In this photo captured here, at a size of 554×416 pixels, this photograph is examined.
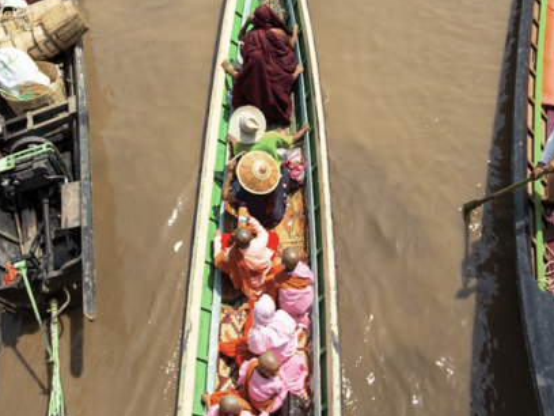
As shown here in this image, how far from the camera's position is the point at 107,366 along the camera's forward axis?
6.01m

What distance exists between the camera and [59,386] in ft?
17.2

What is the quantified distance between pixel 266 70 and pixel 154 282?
2.90 m

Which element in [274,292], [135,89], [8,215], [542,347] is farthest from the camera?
[135,89]

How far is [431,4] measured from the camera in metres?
8.86

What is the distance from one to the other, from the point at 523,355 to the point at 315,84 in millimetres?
3876

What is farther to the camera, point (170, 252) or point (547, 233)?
point (170, 252)

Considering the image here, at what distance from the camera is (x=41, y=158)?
6.31m

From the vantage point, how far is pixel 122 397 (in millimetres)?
5807

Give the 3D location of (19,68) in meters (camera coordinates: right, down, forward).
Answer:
(-3.36, -1.82, 7.04)

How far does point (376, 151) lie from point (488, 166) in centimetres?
145

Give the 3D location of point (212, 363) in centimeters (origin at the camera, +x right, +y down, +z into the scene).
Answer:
(-63, 151, 532)

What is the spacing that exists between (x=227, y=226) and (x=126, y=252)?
1.49 meters

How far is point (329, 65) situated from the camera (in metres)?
8.30

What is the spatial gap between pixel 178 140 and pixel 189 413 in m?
4.10

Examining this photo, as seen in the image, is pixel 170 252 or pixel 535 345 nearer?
pixel 535 345

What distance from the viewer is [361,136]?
7515mm

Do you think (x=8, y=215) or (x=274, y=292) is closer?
(x=274, y=292)

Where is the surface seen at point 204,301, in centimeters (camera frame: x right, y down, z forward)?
(-74, 94, 554)

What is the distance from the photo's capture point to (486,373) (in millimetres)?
5657

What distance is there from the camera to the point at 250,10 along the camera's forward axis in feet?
26.4

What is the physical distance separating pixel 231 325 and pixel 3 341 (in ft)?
8.91

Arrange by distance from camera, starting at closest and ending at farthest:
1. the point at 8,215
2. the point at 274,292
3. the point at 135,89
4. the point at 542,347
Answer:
the point at 542,347 < the point at 274,292 < the point at 8,215 < the point at 135,89
